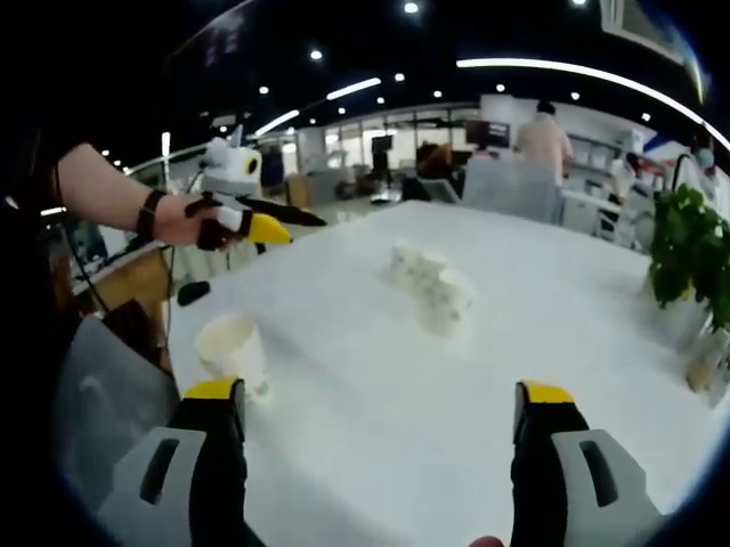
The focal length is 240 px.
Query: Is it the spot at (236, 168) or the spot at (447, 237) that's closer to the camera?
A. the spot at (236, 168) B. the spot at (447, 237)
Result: A
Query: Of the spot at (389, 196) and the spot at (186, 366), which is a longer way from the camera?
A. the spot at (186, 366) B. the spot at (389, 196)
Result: B
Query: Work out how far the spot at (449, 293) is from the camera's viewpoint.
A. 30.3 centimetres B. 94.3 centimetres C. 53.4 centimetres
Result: A
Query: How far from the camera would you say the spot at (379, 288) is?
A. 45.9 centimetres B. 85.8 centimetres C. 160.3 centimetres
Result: A
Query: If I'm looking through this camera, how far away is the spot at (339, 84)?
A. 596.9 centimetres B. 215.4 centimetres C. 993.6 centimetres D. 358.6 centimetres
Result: D
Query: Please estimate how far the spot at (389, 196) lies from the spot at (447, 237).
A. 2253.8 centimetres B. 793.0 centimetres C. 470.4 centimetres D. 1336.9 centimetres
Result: C
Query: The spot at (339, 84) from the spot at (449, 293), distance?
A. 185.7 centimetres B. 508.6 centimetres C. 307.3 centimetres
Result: B
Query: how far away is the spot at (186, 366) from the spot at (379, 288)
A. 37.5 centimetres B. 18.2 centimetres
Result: A
